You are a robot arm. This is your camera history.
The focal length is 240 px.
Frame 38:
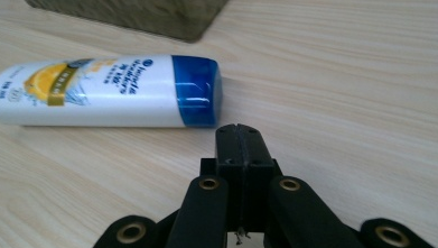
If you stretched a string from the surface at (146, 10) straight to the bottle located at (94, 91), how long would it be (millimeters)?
95mm
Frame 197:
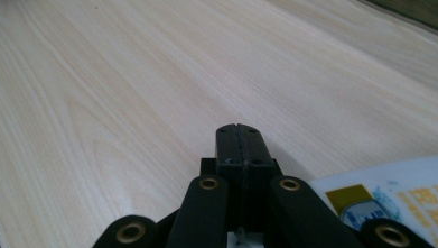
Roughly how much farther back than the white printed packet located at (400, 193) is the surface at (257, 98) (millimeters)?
32mm
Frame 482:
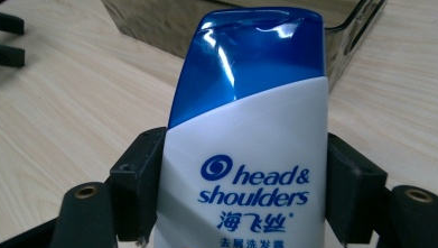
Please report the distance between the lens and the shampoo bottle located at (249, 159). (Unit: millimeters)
73mm
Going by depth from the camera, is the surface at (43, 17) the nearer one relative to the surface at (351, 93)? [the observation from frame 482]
no
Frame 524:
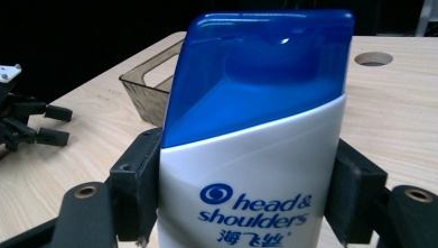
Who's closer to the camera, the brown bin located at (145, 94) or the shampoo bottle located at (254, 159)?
the shampoo bottle
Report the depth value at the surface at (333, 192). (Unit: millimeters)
79mm
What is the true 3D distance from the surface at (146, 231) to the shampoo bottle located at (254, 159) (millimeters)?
40mm
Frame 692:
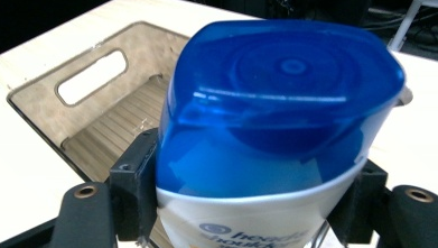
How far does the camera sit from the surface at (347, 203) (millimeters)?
73mm
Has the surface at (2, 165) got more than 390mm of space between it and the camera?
no
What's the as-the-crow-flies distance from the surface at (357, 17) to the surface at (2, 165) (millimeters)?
1363mm
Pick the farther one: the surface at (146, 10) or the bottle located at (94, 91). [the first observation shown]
the surface at (146, 10)
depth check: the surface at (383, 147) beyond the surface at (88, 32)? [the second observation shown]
no
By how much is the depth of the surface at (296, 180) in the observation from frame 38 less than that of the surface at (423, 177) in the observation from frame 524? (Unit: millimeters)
139mm
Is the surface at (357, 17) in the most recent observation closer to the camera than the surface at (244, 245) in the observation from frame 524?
no
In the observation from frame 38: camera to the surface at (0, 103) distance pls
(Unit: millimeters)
164mm
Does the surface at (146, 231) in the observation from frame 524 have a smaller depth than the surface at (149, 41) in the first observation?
yes
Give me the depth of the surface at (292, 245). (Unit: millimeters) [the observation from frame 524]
79mm
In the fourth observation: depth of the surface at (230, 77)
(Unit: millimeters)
66mm
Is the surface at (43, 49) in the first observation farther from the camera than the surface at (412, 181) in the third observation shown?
yes
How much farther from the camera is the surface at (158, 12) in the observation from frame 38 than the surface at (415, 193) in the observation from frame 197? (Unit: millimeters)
98mm
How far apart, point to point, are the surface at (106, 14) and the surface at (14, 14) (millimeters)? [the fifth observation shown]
589mm
